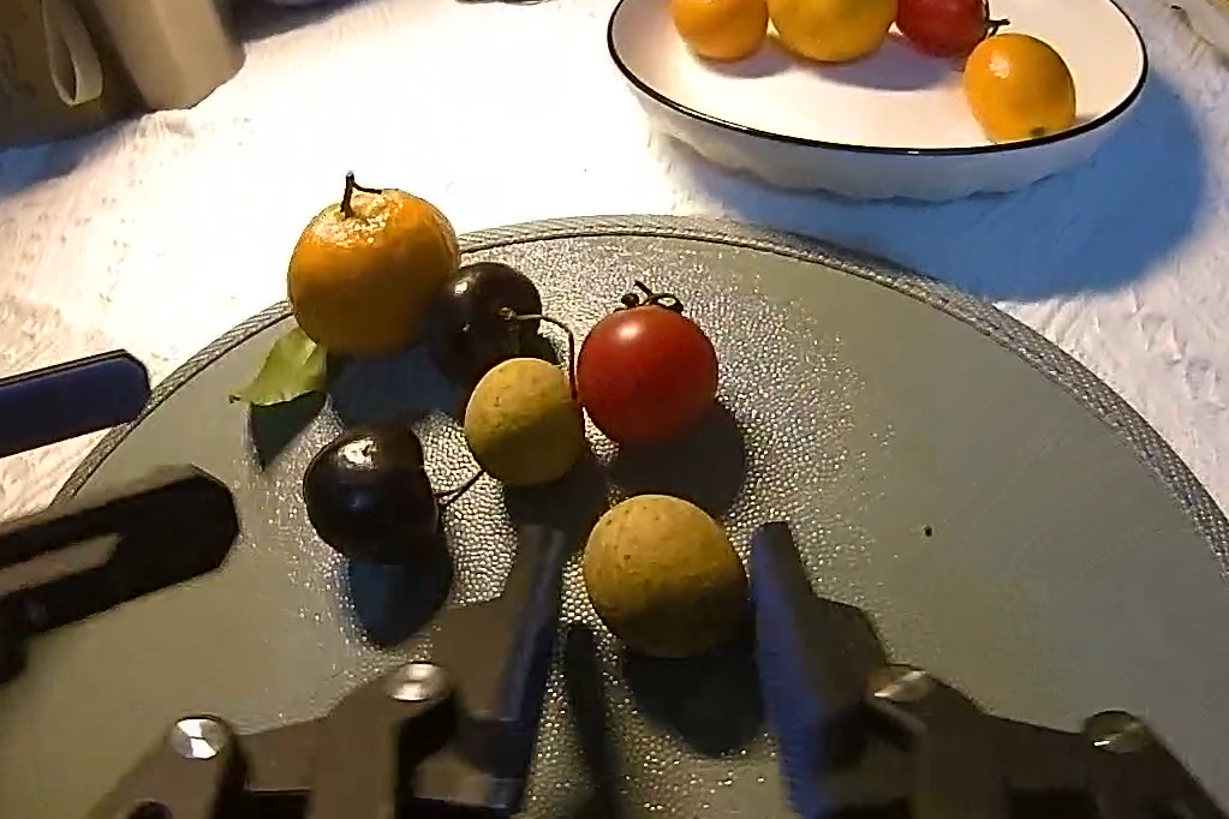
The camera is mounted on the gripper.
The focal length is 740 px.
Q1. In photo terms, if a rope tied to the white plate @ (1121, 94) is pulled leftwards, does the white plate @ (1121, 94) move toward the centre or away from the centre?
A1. toward the centre

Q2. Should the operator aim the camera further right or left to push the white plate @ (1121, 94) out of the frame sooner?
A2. left

